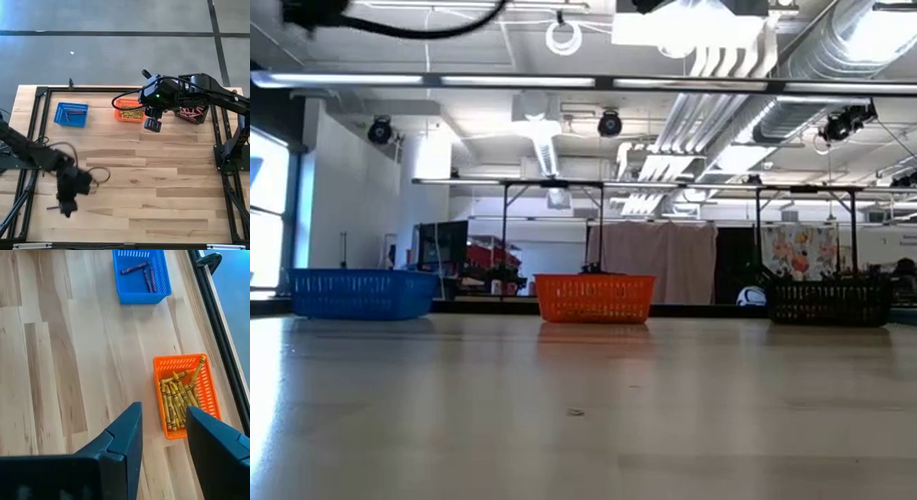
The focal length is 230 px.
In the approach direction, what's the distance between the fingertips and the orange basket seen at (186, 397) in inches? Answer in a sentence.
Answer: Along the tool axis, the orange basket seen at (186, 397) sits beyond the tool tip by 12.6 in.
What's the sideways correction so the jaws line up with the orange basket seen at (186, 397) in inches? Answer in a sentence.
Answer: Compared with the fingertips, the orange basket seen at (186, 397) sits off to the side by 2.7 in right.
